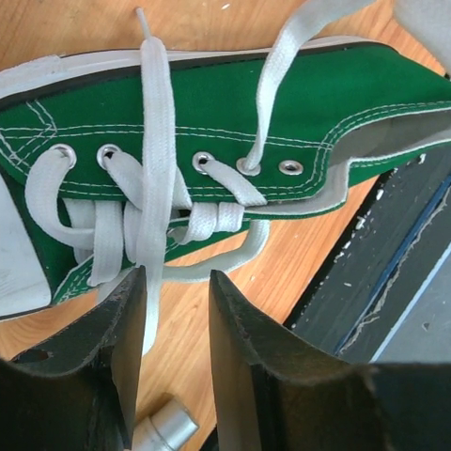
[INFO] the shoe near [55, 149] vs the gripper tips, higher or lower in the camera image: higher
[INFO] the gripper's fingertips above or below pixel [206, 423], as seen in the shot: above
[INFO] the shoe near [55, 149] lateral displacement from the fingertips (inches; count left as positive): 1.6
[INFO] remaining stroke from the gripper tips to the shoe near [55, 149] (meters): 0.025
